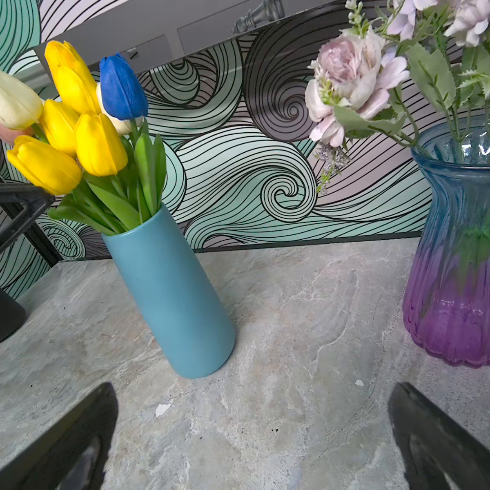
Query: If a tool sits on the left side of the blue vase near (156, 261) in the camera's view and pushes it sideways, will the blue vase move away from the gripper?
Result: No
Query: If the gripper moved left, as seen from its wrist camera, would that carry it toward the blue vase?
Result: Yes
